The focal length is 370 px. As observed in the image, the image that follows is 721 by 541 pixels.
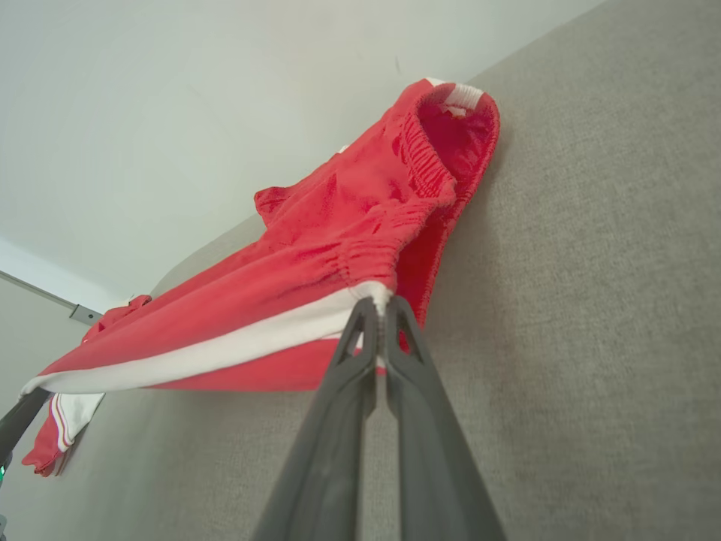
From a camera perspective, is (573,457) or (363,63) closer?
(573,457)

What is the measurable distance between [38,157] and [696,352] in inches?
38.94

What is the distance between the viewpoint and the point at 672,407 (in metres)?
0.11

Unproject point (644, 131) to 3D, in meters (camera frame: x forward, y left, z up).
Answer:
(0.184, -0.151, 0.075)

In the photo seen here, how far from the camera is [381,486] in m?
0.15

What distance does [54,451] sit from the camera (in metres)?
0.49

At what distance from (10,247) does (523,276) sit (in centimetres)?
132.2

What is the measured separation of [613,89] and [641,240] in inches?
5.22

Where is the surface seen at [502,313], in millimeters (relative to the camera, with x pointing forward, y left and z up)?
(173, -70, -21)

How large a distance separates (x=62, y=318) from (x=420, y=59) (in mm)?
1231

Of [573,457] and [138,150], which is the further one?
[138,150]

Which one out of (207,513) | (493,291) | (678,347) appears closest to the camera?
(678,347)

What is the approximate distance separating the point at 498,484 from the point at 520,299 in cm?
8.4

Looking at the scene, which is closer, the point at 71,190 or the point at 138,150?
the point at 138,150

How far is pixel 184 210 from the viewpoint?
75.2 cm

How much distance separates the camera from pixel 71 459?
1.621 ft

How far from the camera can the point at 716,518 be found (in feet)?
0.28

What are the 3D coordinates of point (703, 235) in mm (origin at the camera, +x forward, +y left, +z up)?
(133, -138, 15)

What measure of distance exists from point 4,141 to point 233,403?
0.80 meters

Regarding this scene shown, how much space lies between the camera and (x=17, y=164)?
0.77 meters

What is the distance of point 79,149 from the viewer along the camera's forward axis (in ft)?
2.30

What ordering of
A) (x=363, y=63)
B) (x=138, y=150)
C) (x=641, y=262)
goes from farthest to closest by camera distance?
(x=138, y=150)
(x=363, y=63)
(x=641, y=262)

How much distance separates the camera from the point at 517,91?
0.30 metres
